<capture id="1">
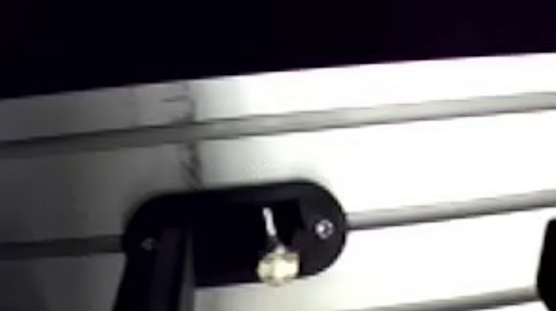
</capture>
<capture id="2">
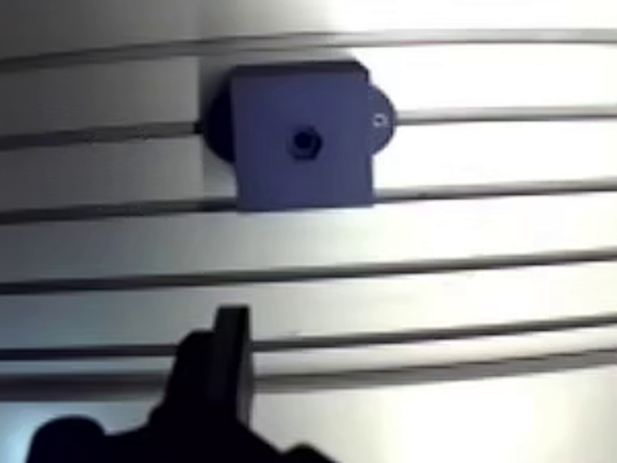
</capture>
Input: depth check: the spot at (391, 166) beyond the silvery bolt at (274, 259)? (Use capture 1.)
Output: Yes.
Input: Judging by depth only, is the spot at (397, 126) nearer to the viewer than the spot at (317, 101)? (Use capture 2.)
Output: No.
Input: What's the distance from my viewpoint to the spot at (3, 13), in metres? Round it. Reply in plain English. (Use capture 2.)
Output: Close to 0.46 m.
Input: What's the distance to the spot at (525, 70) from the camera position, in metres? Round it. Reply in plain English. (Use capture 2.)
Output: I'd say 0.48 m.
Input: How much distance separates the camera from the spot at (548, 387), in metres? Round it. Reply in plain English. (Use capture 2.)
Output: 0.54 m, roughly.
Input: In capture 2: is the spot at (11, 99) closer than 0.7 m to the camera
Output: Yes.
